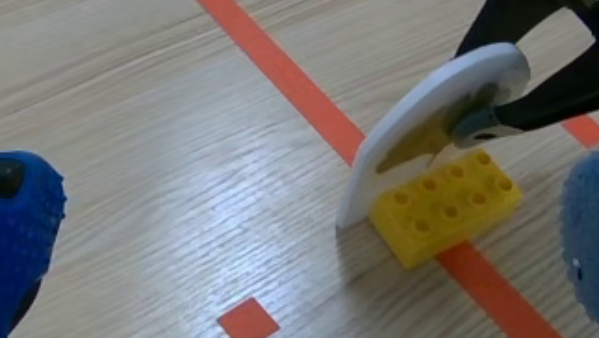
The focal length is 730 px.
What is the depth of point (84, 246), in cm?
33.9
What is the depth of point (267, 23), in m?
0.444
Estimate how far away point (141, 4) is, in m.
0.453
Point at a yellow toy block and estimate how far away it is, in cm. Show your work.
Location: (460, 199)
Endpoints: (384, 237), (506, 174)
Apparent size = √((506 − 384)² + (237 − 174)²) = 137 px
Physical size ≈ 6.7 cm
Distance from the camera = focal length × physical size ÷ apparent size = 730 × 6.7 ÷ 137 = 35.7 cm
